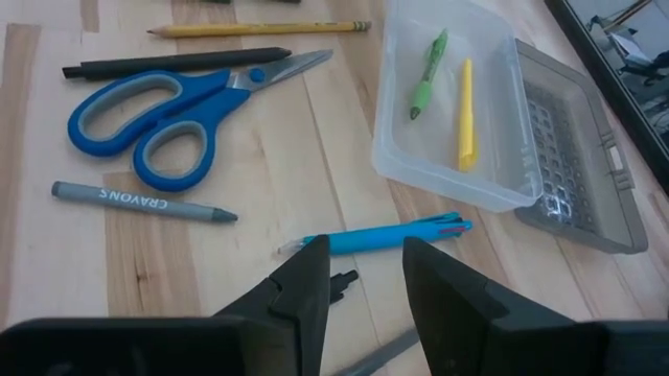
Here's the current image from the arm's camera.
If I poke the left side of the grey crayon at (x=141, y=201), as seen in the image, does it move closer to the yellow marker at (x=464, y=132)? yes
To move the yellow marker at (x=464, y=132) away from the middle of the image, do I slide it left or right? right
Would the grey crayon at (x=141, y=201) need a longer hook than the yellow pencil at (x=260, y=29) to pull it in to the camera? no
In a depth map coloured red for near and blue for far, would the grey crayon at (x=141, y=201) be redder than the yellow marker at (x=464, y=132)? yes
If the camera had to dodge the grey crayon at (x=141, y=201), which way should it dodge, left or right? right
